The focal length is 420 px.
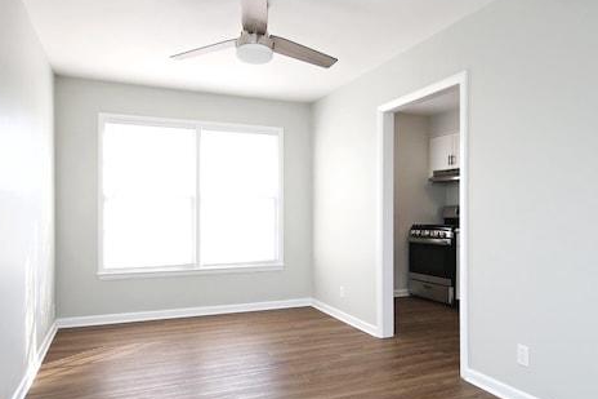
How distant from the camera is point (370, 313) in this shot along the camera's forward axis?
4401 mm

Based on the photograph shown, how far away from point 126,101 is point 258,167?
1750 mm

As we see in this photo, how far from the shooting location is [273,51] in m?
2.84

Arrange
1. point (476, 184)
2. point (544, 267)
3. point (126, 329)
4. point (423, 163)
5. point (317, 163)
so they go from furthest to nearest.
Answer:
point (423, 163)
point (317, 163)
point (126, 329)
point (476, 184)
point (544, 267)

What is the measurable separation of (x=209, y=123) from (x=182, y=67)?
1.02 metres

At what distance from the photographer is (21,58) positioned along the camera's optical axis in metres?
2.87

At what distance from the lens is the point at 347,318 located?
4811 millimetres

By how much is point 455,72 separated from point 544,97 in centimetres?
82

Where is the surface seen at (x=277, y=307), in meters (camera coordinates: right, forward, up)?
(-0.29, 5.48, -1.43)

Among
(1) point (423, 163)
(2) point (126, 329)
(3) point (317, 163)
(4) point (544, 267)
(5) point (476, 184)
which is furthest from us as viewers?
(1) point (423, 163)

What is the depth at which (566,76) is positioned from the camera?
255 centimetres

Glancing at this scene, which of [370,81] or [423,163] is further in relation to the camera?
[423,163]

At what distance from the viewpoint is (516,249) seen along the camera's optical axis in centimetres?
282

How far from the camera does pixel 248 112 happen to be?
546 centimetres

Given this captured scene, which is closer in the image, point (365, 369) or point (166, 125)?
point (365, 369)

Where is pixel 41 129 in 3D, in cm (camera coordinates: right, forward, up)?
(-225, 364, 60)

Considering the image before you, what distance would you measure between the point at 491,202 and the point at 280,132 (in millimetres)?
3180

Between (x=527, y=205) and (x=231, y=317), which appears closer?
(x=527, y=205)

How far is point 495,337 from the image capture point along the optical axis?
2.95 meters

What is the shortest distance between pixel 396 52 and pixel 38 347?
13.3ft

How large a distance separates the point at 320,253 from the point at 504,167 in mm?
2973

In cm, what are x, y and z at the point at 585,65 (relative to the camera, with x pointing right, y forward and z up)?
(162, 245, 75)

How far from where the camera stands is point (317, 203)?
5592 mm
